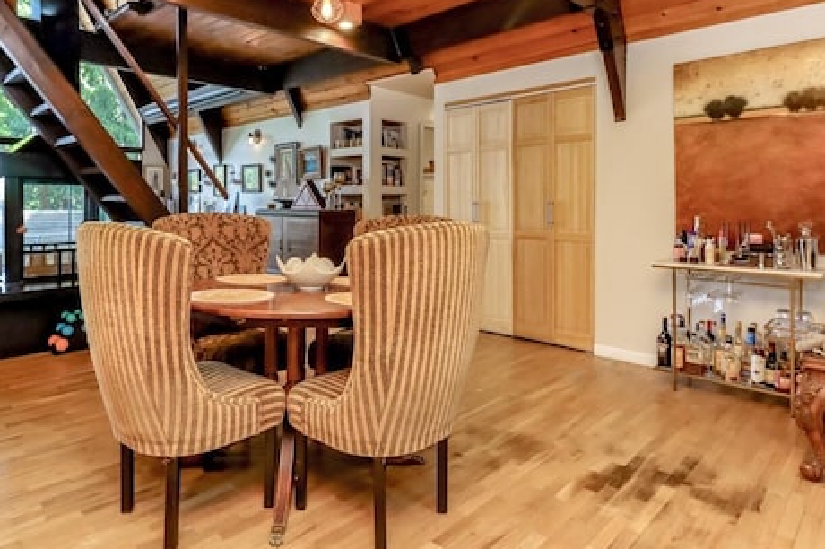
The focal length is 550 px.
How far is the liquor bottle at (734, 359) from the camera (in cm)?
325.1
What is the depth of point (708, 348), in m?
3.403
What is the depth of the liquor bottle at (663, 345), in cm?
362.3
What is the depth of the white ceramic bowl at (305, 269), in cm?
249.0
